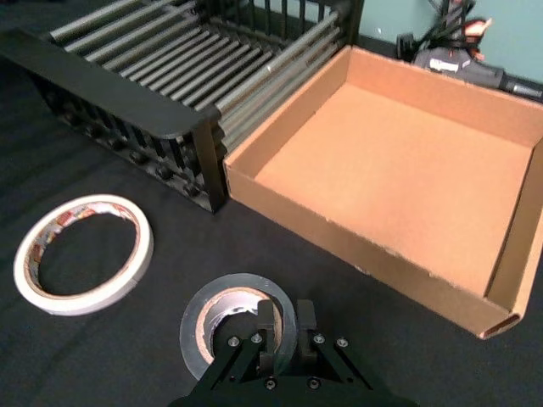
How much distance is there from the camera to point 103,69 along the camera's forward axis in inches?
9.19

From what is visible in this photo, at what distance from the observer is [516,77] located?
365 millimetres

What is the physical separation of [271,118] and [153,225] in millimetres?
126

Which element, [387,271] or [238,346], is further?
[387,271]

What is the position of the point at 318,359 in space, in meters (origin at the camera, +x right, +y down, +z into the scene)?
(0.021, 0.070, 0.153)

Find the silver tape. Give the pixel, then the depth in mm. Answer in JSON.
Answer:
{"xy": [216, 315], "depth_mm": 192}

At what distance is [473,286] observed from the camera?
22.1 cm

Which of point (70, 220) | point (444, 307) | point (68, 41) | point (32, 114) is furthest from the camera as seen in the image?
point (32, 114)

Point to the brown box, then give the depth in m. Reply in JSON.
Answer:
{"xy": [382, 162], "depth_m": 0.292}

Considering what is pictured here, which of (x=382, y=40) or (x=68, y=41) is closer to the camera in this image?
(x=68, y=41)

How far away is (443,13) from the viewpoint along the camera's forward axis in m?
0.349

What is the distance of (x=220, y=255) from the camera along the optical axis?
0.241 m

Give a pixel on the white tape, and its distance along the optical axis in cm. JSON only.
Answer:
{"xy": [81, 255], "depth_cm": 24.3}

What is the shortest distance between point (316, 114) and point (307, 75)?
0.043 m

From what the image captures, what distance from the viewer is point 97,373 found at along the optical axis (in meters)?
0.194

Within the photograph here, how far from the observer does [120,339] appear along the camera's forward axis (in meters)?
0.206

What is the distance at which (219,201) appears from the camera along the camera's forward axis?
0.854 ft

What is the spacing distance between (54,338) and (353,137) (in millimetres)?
278

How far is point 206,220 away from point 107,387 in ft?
0.408

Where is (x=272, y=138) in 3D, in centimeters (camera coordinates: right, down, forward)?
(-0.1, -5.9, 28.1)
